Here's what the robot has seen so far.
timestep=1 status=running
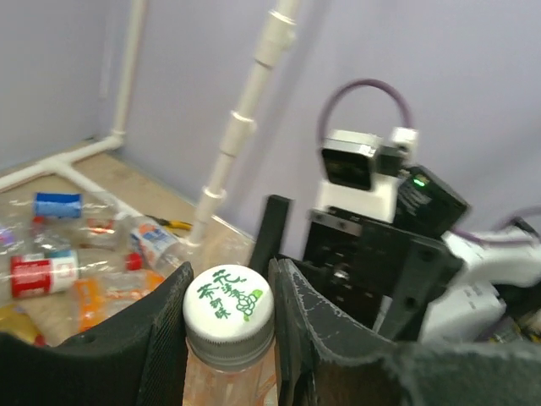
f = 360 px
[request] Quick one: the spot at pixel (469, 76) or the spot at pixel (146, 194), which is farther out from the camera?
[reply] The spot at pixel (146, 194)
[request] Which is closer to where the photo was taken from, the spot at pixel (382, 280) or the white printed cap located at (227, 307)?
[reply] The white printed cap located at (227, 307)
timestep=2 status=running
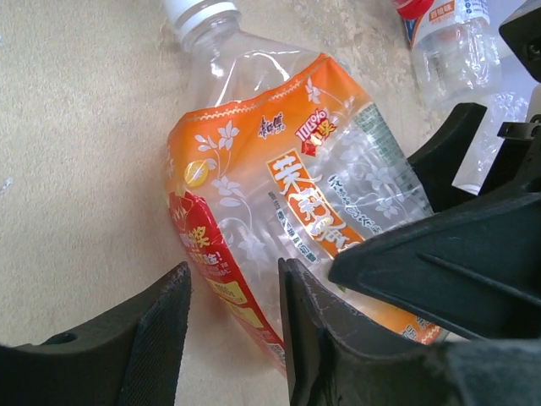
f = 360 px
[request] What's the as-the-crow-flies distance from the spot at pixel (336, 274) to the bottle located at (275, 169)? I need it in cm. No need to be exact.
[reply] ~5cm
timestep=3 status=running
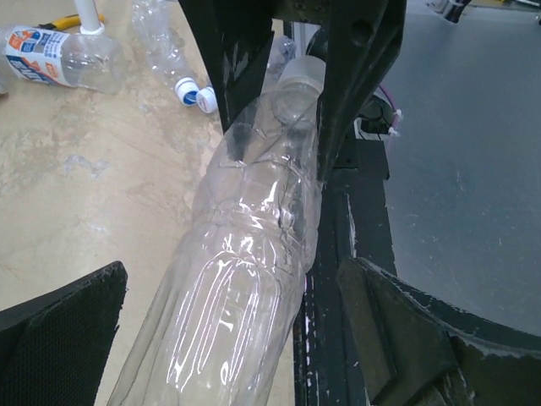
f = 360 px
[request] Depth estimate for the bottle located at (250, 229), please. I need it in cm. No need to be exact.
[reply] ~13cm
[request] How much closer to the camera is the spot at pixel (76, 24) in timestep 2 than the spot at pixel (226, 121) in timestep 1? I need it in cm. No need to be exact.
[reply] 65cm
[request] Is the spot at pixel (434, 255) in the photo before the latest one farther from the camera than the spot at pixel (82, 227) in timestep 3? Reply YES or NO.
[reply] NO
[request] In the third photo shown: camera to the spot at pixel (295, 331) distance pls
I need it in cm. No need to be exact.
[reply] ~40cm
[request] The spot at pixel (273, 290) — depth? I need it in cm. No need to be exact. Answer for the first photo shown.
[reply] ~12cm
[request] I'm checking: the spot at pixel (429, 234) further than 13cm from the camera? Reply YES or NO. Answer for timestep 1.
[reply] YES
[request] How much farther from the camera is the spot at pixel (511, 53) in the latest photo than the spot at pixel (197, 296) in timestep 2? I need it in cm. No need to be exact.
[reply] 48cm
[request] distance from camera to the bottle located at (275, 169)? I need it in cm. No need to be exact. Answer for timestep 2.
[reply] ~15cm
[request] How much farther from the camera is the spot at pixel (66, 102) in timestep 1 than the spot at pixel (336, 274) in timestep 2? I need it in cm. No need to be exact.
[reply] 67cm
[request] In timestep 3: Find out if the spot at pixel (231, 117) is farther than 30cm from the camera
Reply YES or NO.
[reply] NO
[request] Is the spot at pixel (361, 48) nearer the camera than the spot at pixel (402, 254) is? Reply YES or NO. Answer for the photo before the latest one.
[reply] NO
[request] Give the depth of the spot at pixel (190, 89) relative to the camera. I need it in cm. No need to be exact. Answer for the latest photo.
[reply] ~49cm
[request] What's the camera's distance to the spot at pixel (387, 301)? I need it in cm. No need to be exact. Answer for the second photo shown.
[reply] ~14cm
